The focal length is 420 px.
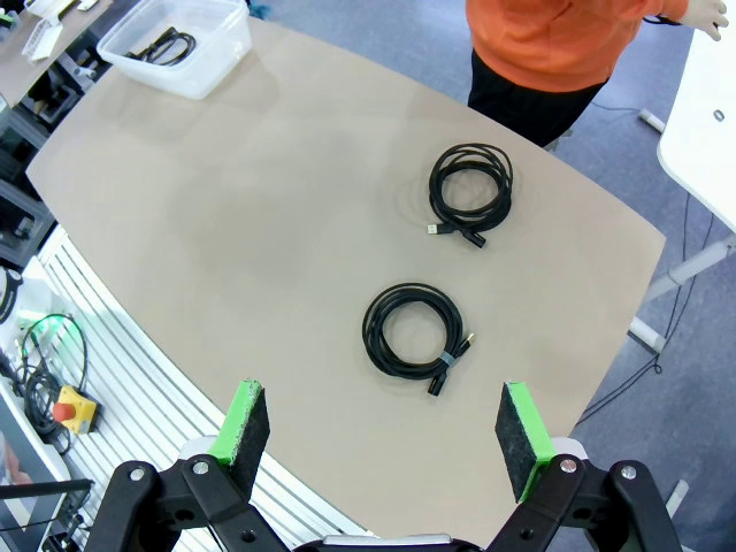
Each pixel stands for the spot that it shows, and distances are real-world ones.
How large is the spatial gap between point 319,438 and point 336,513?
7.66 inches

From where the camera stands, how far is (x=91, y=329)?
761 mm

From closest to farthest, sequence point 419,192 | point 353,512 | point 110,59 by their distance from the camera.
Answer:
1. point 353,512
2. point 419,192
3. point 110,59

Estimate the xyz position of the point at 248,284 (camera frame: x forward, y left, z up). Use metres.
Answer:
(0.588, 0.175, 0.000)

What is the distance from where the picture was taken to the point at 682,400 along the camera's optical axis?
1235 mm

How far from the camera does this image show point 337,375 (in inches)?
21.24

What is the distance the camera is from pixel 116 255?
63.1 cm

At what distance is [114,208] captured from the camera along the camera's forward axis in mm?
659

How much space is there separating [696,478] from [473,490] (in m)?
1.404

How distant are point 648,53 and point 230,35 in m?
2.202

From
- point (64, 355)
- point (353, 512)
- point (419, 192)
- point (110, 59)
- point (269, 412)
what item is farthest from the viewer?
point (64, 355)

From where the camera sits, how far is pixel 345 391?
533 millimetres

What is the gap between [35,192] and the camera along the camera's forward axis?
1.584 m

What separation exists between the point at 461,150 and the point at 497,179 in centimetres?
6.9

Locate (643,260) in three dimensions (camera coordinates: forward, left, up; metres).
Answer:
(0.535, -0.411, 0.037)

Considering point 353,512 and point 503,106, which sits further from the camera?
point 503,106

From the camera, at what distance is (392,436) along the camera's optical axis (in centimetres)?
51.0

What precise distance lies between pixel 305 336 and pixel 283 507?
1.049 feet

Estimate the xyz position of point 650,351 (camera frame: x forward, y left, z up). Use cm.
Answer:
(131.1, -105.3, -25.0)

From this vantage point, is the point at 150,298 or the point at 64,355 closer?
the point at 150,298

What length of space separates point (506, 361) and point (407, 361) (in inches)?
5.13

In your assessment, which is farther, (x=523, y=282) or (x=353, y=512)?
(x=523, y=282)

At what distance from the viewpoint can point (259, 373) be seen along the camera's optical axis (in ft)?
1.807
